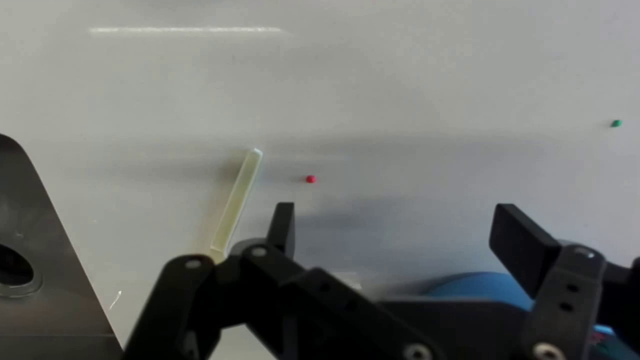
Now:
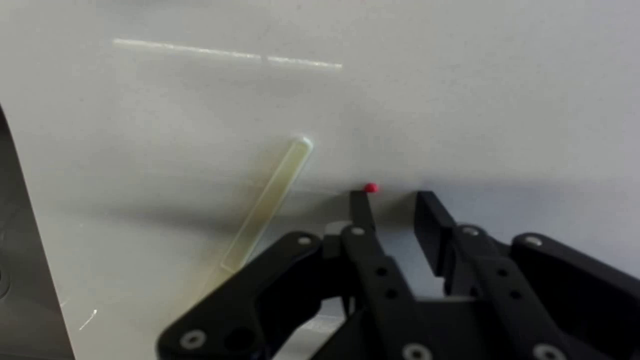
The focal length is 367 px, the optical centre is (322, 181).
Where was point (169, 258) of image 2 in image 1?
[170, 246]
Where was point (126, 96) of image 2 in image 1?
[116, 133]
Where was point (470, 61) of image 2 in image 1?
[366, 82]
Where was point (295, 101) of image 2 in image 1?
[242, 123]
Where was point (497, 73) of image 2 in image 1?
[388, 88]
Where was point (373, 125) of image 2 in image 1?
[304, 134]
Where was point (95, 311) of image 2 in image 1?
[119, 292]
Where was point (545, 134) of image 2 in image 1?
[432, 127]
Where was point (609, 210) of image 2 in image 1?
[492, 176]
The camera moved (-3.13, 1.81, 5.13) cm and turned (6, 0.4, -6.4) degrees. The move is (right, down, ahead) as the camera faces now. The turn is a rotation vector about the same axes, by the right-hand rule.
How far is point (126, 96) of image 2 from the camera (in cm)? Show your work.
Match in image 1: (116, 133)
Lens distortion: small
Corrected for the turn = (116, 133) rotated by (-6, -0.4, 6.4) degrees = (119, 149)
Parallax in y = 149 - 96 = 53 px
Pixels from centre = 149 - 181 = -32 px
Depth = (focal length * move down - pixels from centre * move ahead) / parallax = (367 * 1.81 - (-32) * 5.13) / 53 = (664.27 - (-164.16)) / 53 = 828.43 / 53 = 15.6 cm
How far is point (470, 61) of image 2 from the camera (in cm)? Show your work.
Match in image 1: (366, 82)
Lens distortion: small
Corrected for the turn = (366, 82) rotated by (-6, -0.4, 6.4) degrees = (371, 127)
Parallax in x = 371 - 470 = -99 px
Pixels from centre = 371 - 322 = 49 px
Depth = (focal length * move right - pixels from centre * move ahead) / parallax = (367 * (-3.13) - 49 * 5.13) / (-99) = (-1148.71 - 251.37) / (-99) = -1400.08 / (-99) = 14.1 cm
